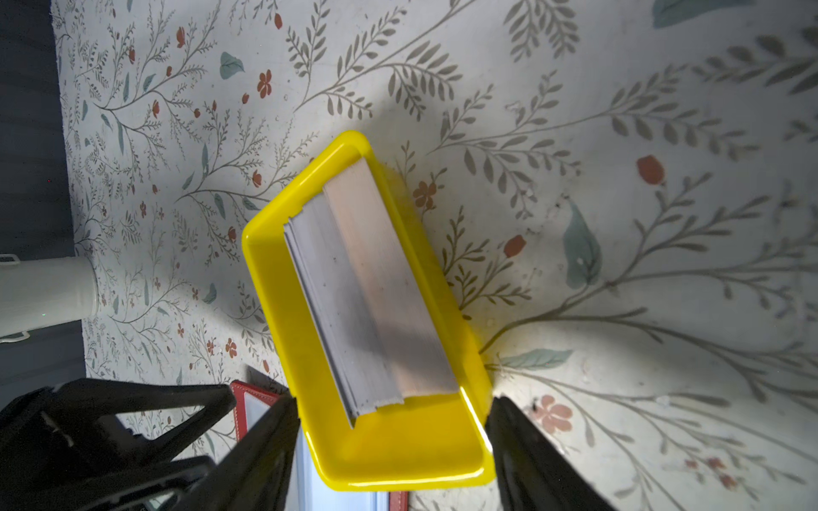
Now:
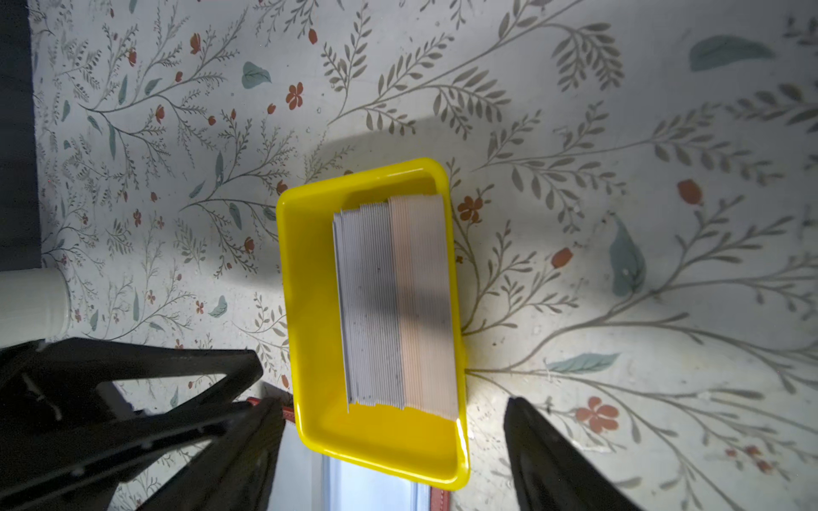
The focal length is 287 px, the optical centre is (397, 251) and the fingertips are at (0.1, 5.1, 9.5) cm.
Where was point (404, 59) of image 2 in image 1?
[360, 38]
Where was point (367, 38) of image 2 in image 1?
[326, 18]
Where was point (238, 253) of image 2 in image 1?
[223, 242]
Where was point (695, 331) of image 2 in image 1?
[654, 328]
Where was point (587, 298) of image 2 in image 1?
[540, 289]
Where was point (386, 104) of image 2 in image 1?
[345, 87]
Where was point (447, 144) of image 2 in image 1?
[402, 126]
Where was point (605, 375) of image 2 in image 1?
[558, 373]
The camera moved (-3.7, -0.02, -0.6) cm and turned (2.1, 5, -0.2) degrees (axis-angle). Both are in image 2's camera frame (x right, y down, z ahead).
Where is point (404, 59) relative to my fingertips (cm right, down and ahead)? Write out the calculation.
In image 1: (360, 38)
Lens distortion: small
Without the rotation = (360, 38) rotated by (-2.1, -5, 0.2) degrees = (336, 51)
Disparity in x = 336 - 404 = -68 px
Pixels from centre = 336 - 397 = -61 px
Depth = (focal length × move right - pixels from centre × move ahead) / disparity = (287 × (-3.7) - (-61) × (-0.6)) / (-68) = (-1061.9 - 36.6) / (-68) = -1098.5 / (-68) = 16.2 cm
Right of the camera ≈ 0.4 cm
Down from the camera ≈ -10.1 cm
From the fingertips = (right, down, depth) - fingertips = (0.4, -10.1, 16.2) - (0.1, 5.1, 9.5) = (0.3, -15.2, 6.7) cm
Between the fingers? no
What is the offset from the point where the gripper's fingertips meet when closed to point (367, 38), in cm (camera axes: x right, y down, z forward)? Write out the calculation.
In image 1: (326, 18)
Lens distortion: small
Without the rotation = (326, 18) rotated by (-2.1, -5, 0.2) degrees = (302, 29)
Disparity in x = 302 - 367 = -65 px
Pixels from centre = 302 - 397 = -95 px
Depth = (focal length × move right - pixels from centre × move ahead) / disparity = (287 × (-3.7) - (-95) × (-0.6)) / (-65) = (-1061.9 - 57) / (-65) = -1118.9 / (-65) = 17.2 cm
Right of the camera ≈ -1.8 cm
Down from the camera ≈ -11.9 cm
From the fingertips = (right, down, depth) - fingertips = (-1.8, -11.9, 17.2) - (0.1, 5.1, 9.5) = (-1.9, -17.0, 7.7) cm
Between the fingers? no
